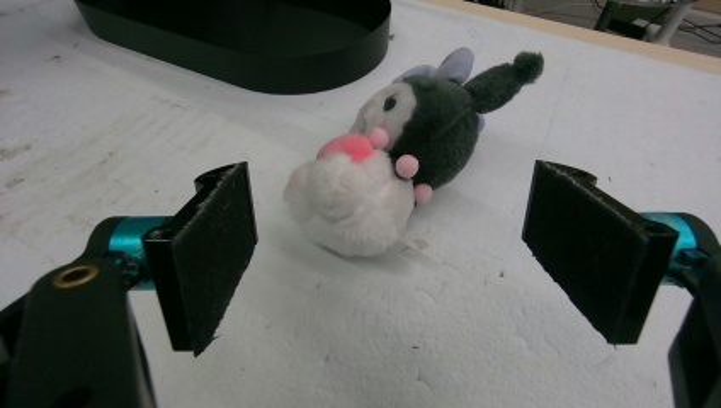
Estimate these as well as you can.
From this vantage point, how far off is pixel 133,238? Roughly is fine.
It's 8 centimetres away.

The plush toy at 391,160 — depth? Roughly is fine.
16 centimetres, roughly.

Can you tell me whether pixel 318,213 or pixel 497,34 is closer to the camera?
pixel 318,213

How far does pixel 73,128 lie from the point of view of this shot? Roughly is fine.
Maybe 24 centimetres.

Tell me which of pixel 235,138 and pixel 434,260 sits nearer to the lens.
Should be pixel 434,260.

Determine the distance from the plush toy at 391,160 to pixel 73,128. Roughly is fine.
They're about 22 centimetres apart.

